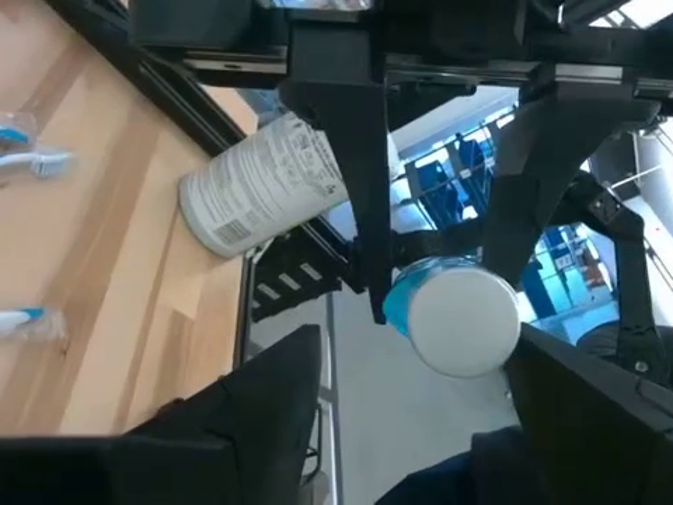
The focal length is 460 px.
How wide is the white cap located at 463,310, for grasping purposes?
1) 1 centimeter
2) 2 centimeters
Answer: 2)
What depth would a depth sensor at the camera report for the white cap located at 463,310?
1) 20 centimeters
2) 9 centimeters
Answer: 2)
